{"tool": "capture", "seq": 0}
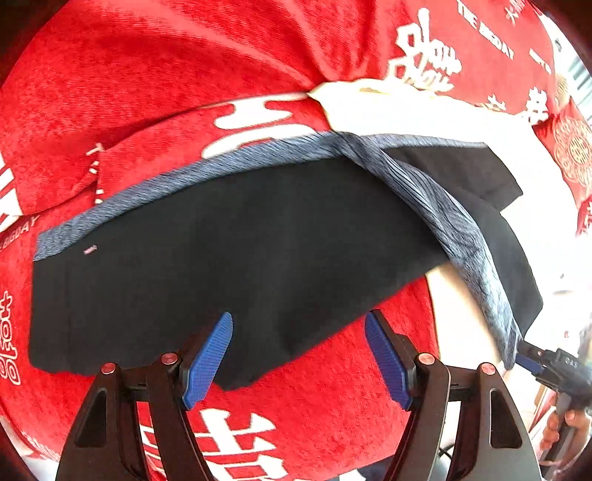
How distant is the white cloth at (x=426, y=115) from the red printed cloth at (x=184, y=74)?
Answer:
Approximately 40.4 centimeters
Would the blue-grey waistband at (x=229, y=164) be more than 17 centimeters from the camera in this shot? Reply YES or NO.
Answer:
YES
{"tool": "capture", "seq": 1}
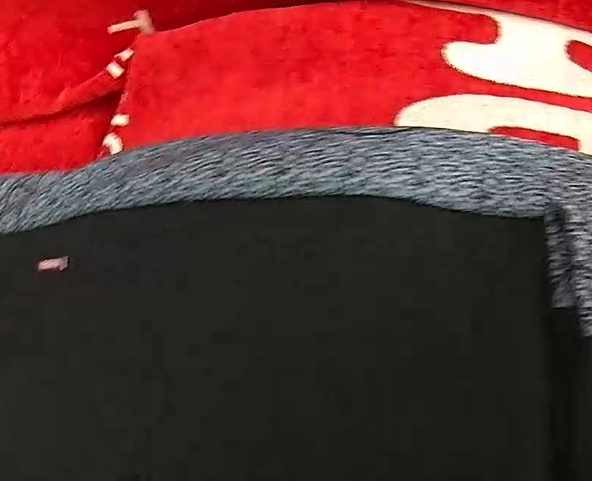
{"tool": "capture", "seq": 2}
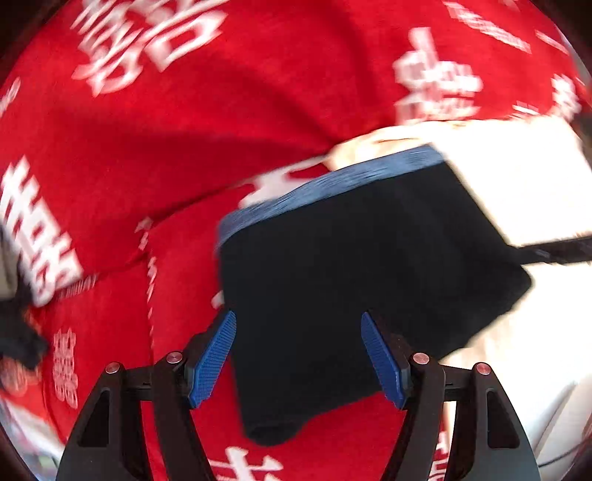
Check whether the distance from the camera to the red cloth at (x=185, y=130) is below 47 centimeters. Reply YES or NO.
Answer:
YES
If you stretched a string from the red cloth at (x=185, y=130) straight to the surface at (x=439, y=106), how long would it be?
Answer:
Approximately 37.6 centimeters
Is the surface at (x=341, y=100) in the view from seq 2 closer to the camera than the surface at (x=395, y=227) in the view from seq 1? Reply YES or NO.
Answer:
NO
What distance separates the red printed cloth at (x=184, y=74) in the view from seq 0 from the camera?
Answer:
Approximately 19.8 centimeters
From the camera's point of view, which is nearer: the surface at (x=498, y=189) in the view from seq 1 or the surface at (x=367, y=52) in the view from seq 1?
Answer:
The surface at (x=498, y=189) in the view from seq 1
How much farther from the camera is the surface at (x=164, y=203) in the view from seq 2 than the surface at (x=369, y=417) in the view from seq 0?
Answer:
13.4 centimeters
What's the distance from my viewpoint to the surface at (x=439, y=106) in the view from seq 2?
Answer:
Approximately 25.8 centimeters
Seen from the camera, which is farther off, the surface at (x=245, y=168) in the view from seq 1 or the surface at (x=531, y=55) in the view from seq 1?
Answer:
The surface at (x=531, y=55) in the view from seq 1
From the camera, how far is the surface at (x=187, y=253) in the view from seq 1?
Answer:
Approximately 17.7 centimeters
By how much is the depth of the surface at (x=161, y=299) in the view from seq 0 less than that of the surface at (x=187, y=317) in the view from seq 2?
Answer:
8.8 centimeters
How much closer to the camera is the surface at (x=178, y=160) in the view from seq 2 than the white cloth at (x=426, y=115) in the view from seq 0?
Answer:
6.2 centimeters
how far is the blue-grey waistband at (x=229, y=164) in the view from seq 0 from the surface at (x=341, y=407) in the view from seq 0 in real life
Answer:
Approximately 26.9 centimeters
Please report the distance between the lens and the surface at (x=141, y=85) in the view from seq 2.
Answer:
Approximately 17.2 centimeters
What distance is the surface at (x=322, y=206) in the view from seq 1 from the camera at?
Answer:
Approximately 16.3 centimeters
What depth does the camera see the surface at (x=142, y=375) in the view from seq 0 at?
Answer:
Approximately 6.1 centimeters
